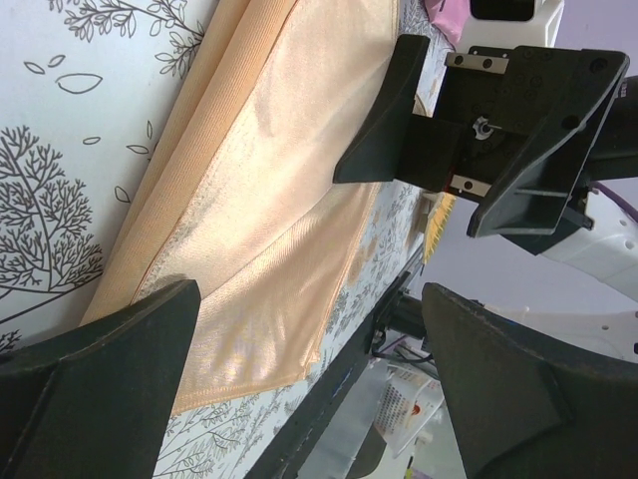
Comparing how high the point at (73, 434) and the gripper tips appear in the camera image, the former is lower.
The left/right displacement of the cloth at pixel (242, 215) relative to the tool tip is 0.028 m to the left.
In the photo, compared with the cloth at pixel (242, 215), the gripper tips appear lower.
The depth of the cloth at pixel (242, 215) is 0.168 m.
